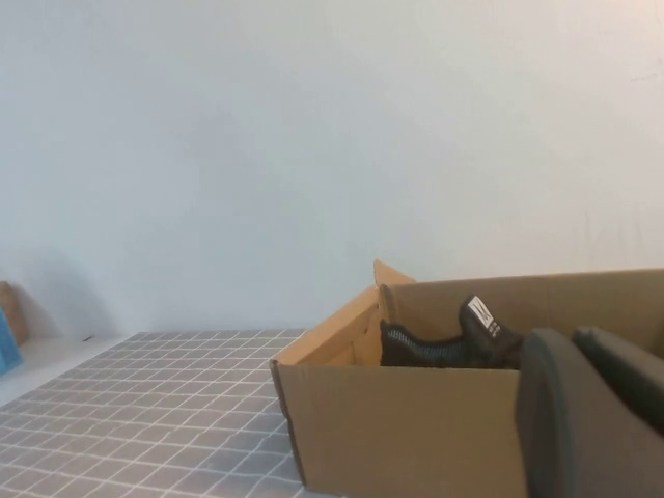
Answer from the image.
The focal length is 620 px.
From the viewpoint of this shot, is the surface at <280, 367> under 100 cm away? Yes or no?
yes

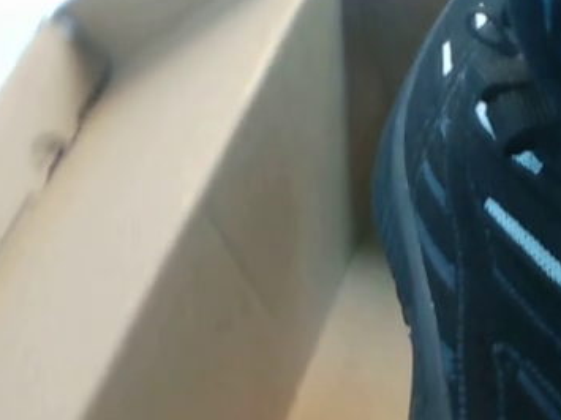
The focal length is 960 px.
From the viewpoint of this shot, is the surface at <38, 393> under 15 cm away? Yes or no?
no

